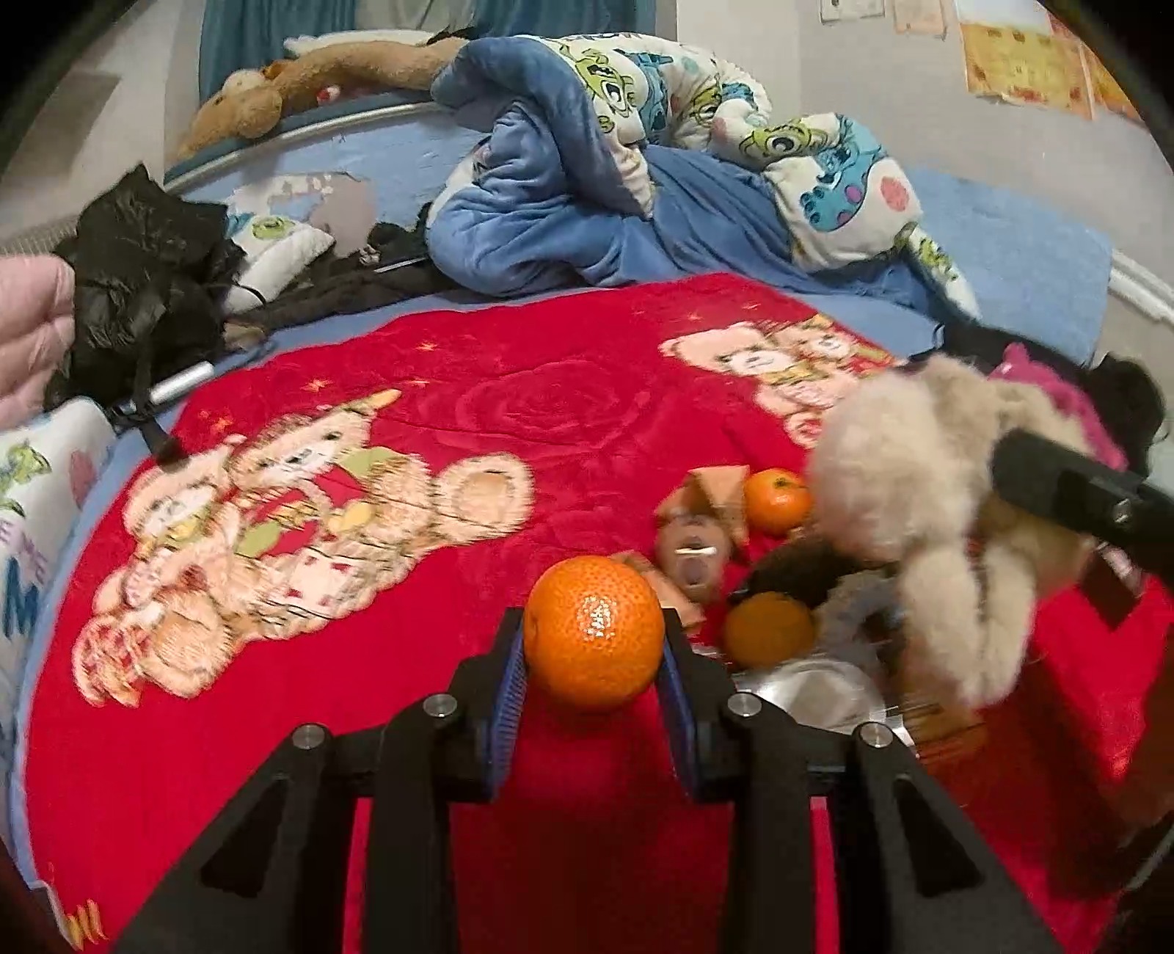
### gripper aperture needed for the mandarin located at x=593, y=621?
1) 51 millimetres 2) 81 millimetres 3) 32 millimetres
3

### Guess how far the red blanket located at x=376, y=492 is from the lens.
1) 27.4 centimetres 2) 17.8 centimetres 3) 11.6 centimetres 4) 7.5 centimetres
1

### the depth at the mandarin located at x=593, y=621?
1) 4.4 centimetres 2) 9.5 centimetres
2

